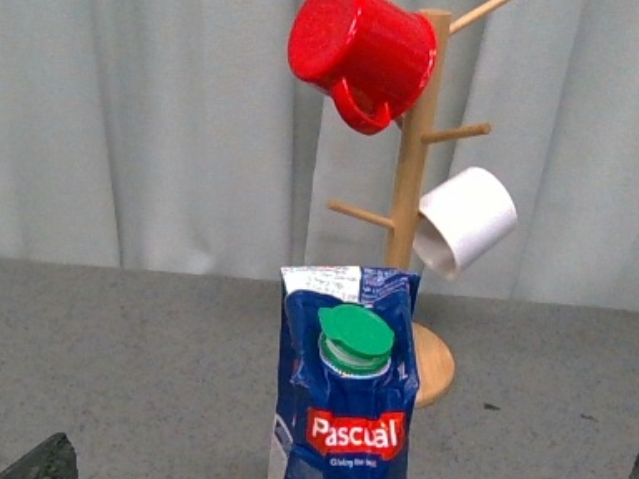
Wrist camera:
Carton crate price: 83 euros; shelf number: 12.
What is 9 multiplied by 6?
54
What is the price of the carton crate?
83 euros
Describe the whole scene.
A blue carton with a green cap stands on a grey speckled surface. Behind it is a wooden mug tree with a red mug and a white mug hanging from it. A pale curtain fills the background.
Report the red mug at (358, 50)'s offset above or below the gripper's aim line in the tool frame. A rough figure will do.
2 cm up in the tool frame.
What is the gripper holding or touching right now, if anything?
Nothing
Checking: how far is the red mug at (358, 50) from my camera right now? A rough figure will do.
Depth: 39 cm.
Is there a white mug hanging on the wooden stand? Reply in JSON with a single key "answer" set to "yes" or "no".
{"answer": "yes"}
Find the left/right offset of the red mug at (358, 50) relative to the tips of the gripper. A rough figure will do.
Probably 3 cm right.
